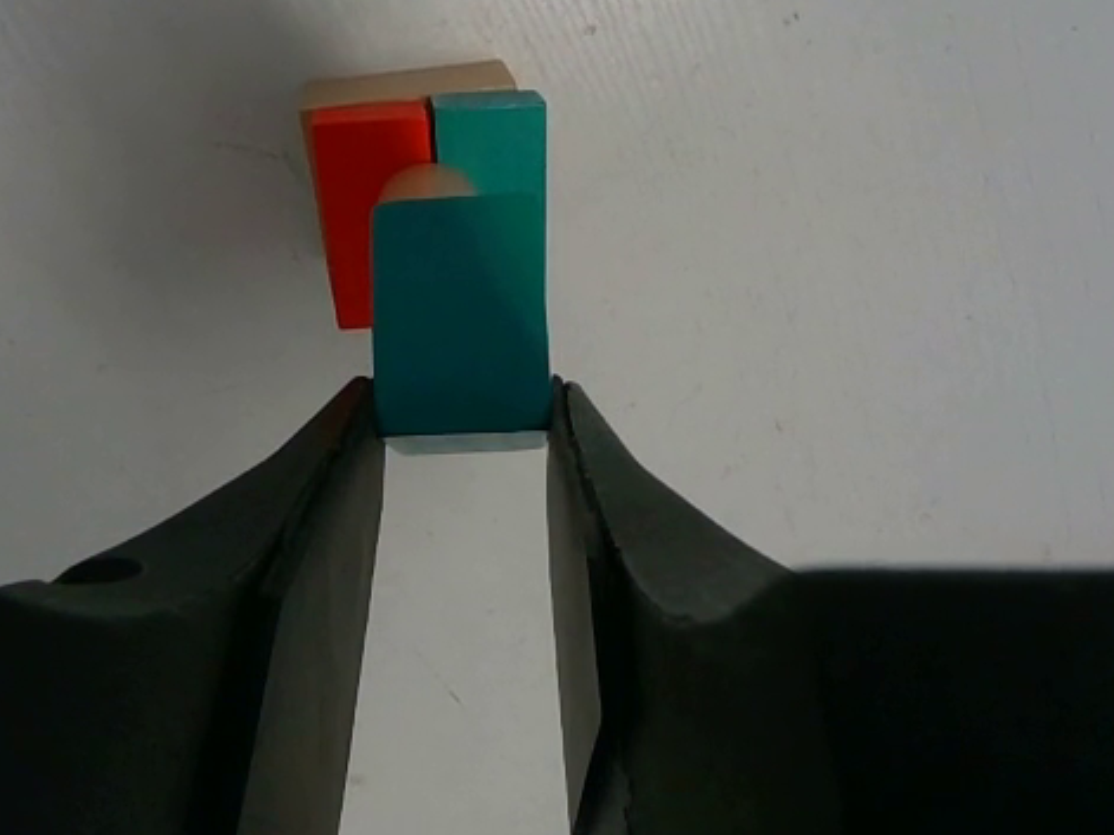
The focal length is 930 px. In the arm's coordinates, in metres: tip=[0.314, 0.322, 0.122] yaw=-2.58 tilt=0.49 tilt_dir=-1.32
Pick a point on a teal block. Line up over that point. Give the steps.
Teal block: pixel (462, 263)
Where the gripper would land: (467, 399)
Gap right in the image ≈ -0.002 m
Gap up in the image ≈ 0.026 m
Image right, in the arm's axes = (cos(yaw), sin(yaw)) = (cos(-2.58), sin(-2.58)) = (-0.846, -0.533)
Image up, in the arm's axes = (-sin(yaw), cos(yaw)) = (0.533, -0.846)
Move = gap right × image right + gap up × image up = -0.002 × (-0.846, -0.533) + 0.026 × (0.533, -0.846) = (0.016, -0.021) m
Goal = tip + move = (0.314, 0.322) + (0.016, -0.021) = (0.330, 0.301) m
Length of the move = √(0.016² + (-0.021)²) = 0.026 m
Lined up before the move (within 0.02 m)? 0.026 ≥ 0.02, so no
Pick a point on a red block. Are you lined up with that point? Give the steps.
Red block: pixel (360, 145)
Where the gripper would land: (467, 399)
Gap right in the image ≈ -0.015 m
Gap up in the image ≈ 0.025 m
Image right, in the arm's axes = (cos(yaw), sin(yaw)) = (cos(-2.58), sin(-2.58)) = (-0.846, -0.533)
Image up, in the arm's axes = (-sin(yaw), cos(yaw)) = (0.533, -0.846)
Move = gap right × image right + gap up × image up = -0.015 × (-0.846, -0.533) + 0.025 × (0.533, -0.846) = (0.026, -0.013) m
Goal = tip + move = (0.314, 0.322) + (0.026, -0.013) = (0.340, 0.309) m
Length of the move = √(0.026² + (-0.013)²) = 0.029 m
Lined up (within 0.02 m)? 0.029 ≥ 0.02, so no
